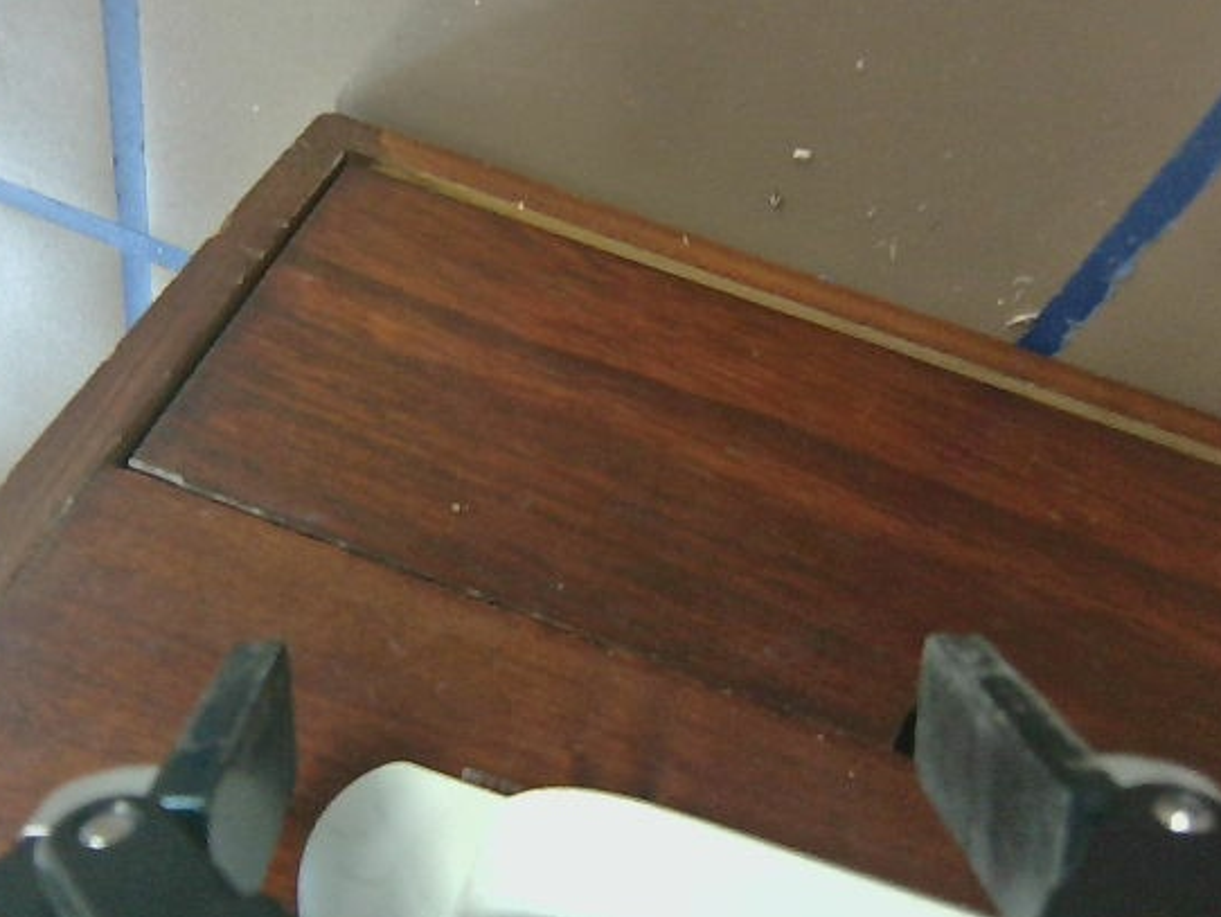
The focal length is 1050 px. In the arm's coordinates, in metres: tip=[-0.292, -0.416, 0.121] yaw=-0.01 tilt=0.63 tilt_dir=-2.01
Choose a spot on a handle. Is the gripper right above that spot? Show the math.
Handle: at (535, 852)
Where the gripper would land: (739, 194)
Offset right in the picture ≈ -0.004 m
Offset up in the picture ≈ -0.019 m
Picture right, in the arm's axes = (cos(yaw), sin(yaw)) = (cos(-0.01), sin(-0.01)) = (1.000, -0.010)
Picture up, in the arm's axes = (-sin(yaw), cos(yaw)) = (0.010, 1.000)
Move = offset right × picture right + offset up × picture up = -0.004 × (1.000, -0.010) + (-0.019) × (0.010, 1.000) = (-0.004, -0.019) m
Target = tip + move = (-0.292, -0.416) + (-0.004, -0.019) = (-0.296, -0.435) m
Distance to move = √((-0.004)² + (-0.019)²) = 0.019 m
Lined up (within 0.02 m)? 0.019 < 0.02, so yes
